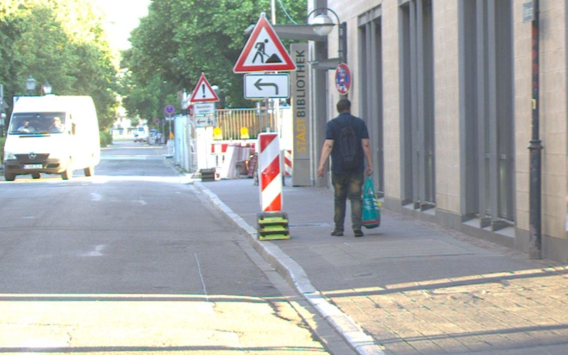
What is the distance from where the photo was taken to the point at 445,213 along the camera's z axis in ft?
95.3

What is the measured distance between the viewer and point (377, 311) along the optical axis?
676 inches

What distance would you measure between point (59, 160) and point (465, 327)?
44.3 metres

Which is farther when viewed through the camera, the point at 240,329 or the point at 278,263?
the point at 278,263

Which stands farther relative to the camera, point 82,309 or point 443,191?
point 443,191

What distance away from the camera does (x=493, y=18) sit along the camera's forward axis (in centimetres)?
2572

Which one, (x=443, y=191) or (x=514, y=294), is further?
(x=443, y=191)

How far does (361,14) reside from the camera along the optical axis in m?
40.8

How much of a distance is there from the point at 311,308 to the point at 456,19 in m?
10.4

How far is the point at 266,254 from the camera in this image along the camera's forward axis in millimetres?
25576

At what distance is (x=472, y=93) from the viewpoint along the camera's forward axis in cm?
2630

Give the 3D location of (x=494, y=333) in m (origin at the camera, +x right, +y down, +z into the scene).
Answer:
(1.50, 1.10, 14.53)

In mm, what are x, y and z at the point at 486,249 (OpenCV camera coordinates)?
(2246, 789, 22617)

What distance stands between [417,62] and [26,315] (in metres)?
15.8

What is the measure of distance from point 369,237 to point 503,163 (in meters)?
2.34

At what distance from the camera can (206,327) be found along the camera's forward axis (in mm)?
15944

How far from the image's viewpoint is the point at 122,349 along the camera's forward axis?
46.8 feet

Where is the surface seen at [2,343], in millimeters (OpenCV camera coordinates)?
(-2007, 1172, 14604)

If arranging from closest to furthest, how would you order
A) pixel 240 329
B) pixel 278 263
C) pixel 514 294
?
pixel 240 329 < pixel 514 294 < pixel 278 263

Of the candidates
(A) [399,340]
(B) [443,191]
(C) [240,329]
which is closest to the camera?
(A) [399,340]

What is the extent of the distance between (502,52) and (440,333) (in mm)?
9909

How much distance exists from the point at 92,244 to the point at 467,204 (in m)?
4.92

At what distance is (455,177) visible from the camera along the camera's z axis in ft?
91.5
